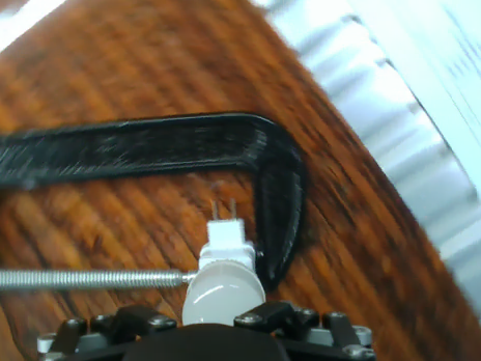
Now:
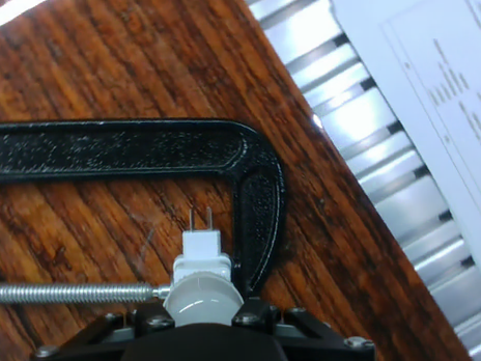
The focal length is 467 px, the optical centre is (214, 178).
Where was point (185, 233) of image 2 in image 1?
[210, 224]
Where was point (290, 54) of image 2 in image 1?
[300, 39]
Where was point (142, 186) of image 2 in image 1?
[169, 179]
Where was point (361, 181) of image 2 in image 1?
[382, 165]
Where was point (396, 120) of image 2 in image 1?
[415, 100]
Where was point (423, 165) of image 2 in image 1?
[446, 144]
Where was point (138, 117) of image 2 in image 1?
[158, 115]
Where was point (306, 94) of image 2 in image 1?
[321, 80]
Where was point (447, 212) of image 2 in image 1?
[474, 194]
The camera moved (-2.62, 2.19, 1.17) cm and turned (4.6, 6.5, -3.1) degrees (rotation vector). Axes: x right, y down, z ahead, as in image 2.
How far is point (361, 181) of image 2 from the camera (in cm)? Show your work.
Match in image 1: (382, 165)
Lens distortion: small
Without the rotation = (382, 165) rotated by (-4.6, -6.5, 3.1) degrees = (324, 210)
Disparity in x = 324 - 361 = -37 px
Pixels from centre = 324 - 214 = 110 px
Depth = (focal length · move right - pixels from centre · move ahead) / disparity = (467 · (-2.62) - 110 · 1.17) / (-37) = (-1223.54 - 128.7) / (-37) = -1352.24 / (-37) = 36.5 cm
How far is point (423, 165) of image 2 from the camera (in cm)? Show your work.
Match in image 1: (446, 144)
Lens distortion: small
Without the rotation = (446, 144) rotated by (-4.6, -6.5, 3.1) degrees = (383, 193)
Disparity in x = 383 - 423 = -40 px
Pixels from centre = 383 - 214 = 169 px
Depth = (focal length · move right - pixels from centre · move ahead) / disparity = (467 · (-2.62) - 169 · 1.17) / (-40) = (-1223.54 - 197.73) / (-40) = -1421.27 / (-40) = 35.5 cm
